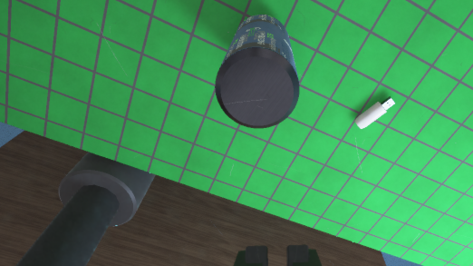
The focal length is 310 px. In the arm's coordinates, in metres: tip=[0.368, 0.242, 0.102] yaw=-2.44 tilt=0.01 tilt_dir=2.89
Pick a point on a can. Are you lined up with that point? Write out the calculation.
Can: at (258, 74)
Where the gripper would land: (273, 97)
Gap right in the image: about -0.010 m
Gap up in the image: about 0.015 m
Image right, in the arm's axes = (cos(yaw), sin(yaw)) = (cos(-2.44), sin(-2.44)) = (-0.764, -0.645)
Image up, in the arm's axes = (-sin(yaw), cos(yaw)) = (0.645, -0.764)
Move = gap right * image right + gap up * image up = -0.010 * (-0.764, -0.645) + 0.015 * (0.645, -0.764) = (0.017, -0.005) m
New position = tip + move = (0.368, 0.242) + (0.017, -0.005) = (0.385, 0.237) m
Length of the move = sqrt(0.017^2 + (-0.005)^2) = 0.018 m
Lined up (within 0.02 m)? 0.018 < 0.02, so yes
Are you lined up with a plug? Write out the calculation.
Plug: at (373, 113)
Where the gripper would land: (273, 97)
Gap right in the image: about 0.108 m
Gap up in the image: about -0.068 m
Image right, in the arm's axes = (cos(yaw), sin(yaw)) = (cos(-2.44), sin(-2.44)) = (-0.764, -0.645)
Image up, in the arm's axes = (-sin(yaw), cos(yaw)) = (0.645, -0.764)
Move = gap right * image right + gap up * image up = 0.108 * (-0.764, -0.645) + (-0.068) * (0.645, -0.764) = (-0.126, -0.018) m
New position = tip + move = (0.368, 0.242) + (-0.126, -0.018) = (0.242, 0.224) m
Length of the move = sqrt((-0.126)^2 + (-0.018)^2) = 0.127 m
Lined up (within 0.02 m)? 0.127 >= 0.02, so no
